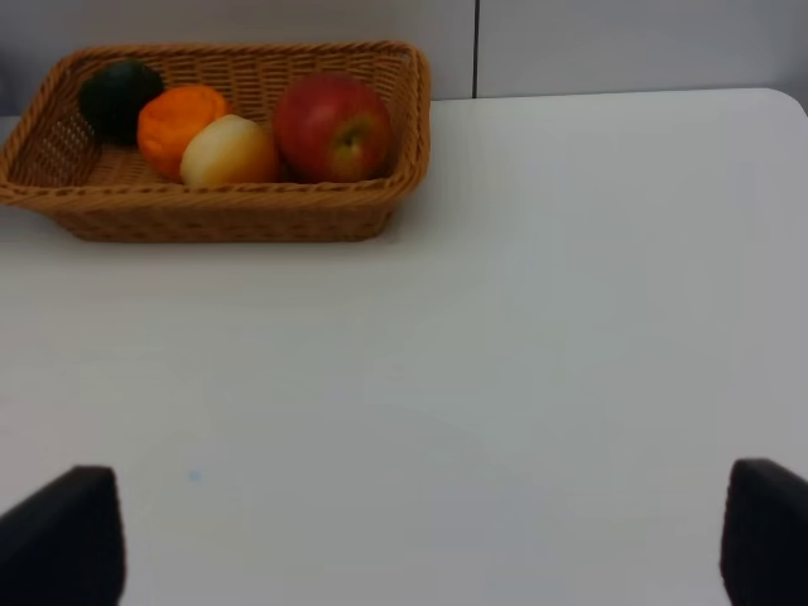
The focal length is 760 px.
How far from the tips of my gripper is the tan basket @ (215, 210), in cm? 42.6
